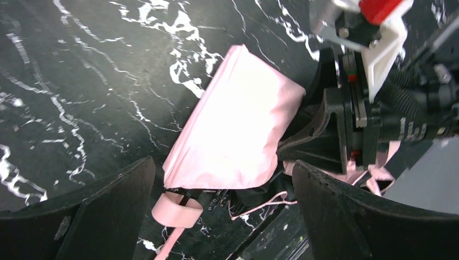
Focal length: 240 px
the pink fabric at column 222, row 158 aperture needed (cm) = 9
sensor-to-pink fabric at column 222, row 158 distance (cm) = 20
